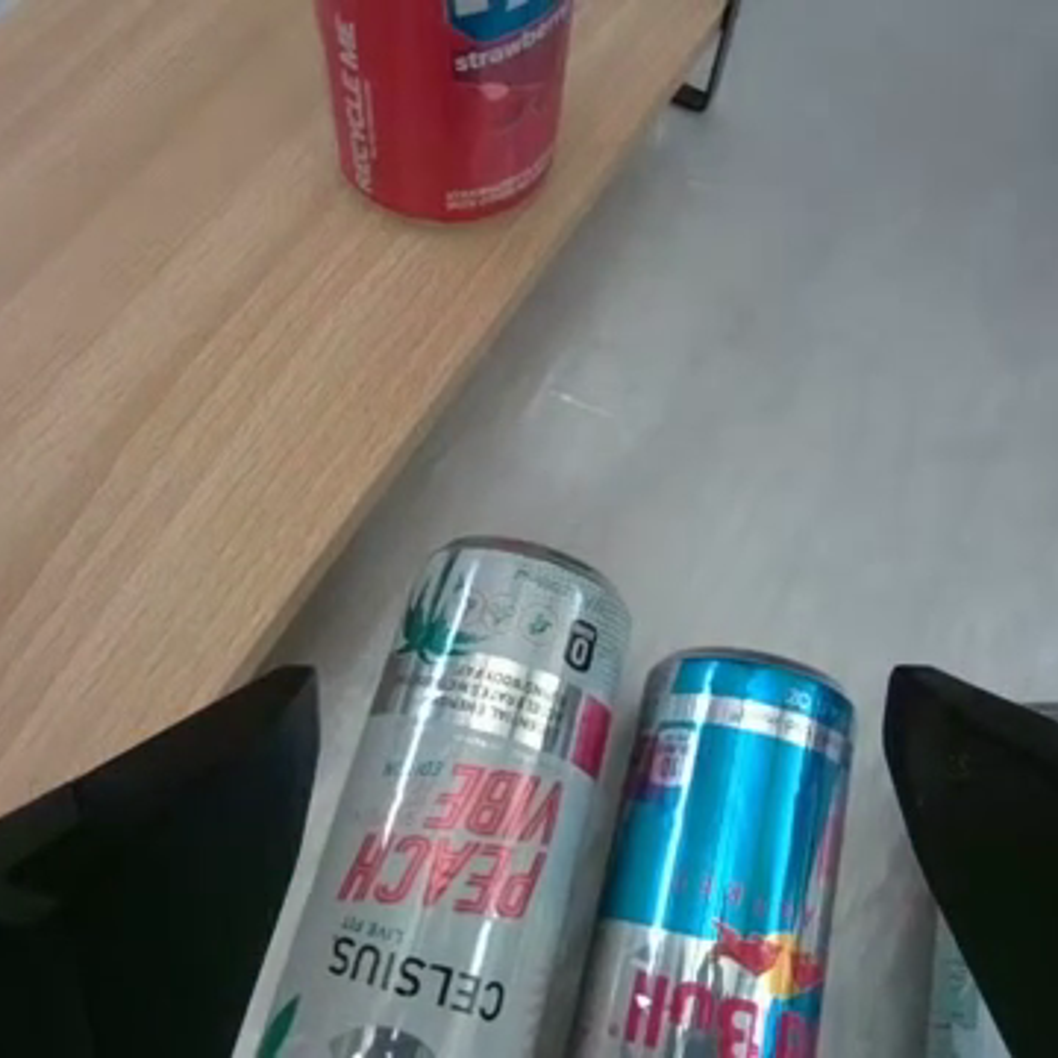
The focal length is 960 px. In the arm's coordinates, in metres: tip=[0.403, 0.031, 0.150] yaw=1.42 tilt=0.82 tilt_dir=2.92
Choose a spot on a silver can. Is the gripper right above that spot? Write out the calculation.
Silver can: at (459, 794)
Spot straight below the gripper: (524, 849)
Gap right in the image ≈ -0.014 m
Gap up in the image ≈ 0.011 m
Image right, in the arm's axes = (cos(yaw), sin(yaw)) = (cos(1.42), sin(1.42)) = (0.150, 0.989)
Image up, in the arm's axes = (-sin(yaw), cos(yaw)) = (-0.989, 0.150)
Move = gap right × image right + gap up × image up = -0.014 × (0.150, 0.989) + 0.011 × (-0.989, 0.150) = (-0.013, -0.012) m
New position = tip + move = (0.403, 0.031) + (-0.013, -0.012) = (0.390, 0.019) m
Distance to move = √((-0.013)² + (-0.012)²) = 0.018 m
Lined up (within 0.02 m)? 0.018 < 0.02, so yes
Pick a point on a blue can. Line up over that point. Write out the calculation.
Blue can: at (706, 853)
Spot straight below the gripper: (524, 849)
Gap right in the image ≈ 0.040 m
Gap up in the image ≈ 0.000 m
Image right, in the arm's axes = (cos(yaw), sin(yaw)) = (cos(1.42), sin(1.42)) = (0.150, 0.989)
Image up, in the arm's axes = (-sin(yaw), cos(yaw)) = (-0.989, 0.150)
Move = gap right × image right + gap up × image up = 0.040 × (0.150, 0.989) + 0.000 × (-0.989, 0.150) = (0.006, 0.040) m
New position = tip + move = (0.403, 0.031) + (0.006, 0.040) = (0.409, 0.071) m
Distance to move = √(0.006² + 0.040²) = 0.040 m
Already lined up (within 0.02 m)? 0.040 ≥ 0.02, so no
